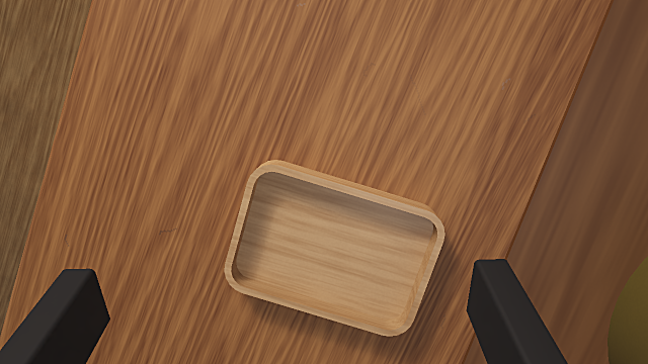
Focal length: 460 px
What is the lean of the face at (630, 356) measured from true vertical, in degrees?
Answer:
0
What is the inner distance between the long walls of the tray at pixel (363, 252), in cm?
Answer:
4.5
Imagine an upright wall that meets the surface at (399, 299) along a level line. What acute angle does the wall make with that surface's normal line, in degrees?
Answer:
0
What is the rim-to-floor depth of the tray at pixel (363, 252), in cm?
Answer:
0.8
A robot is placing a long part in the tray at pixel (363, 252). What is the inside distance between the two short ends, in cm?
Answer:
6.7
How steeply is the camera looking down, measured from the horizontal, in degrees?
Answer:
78
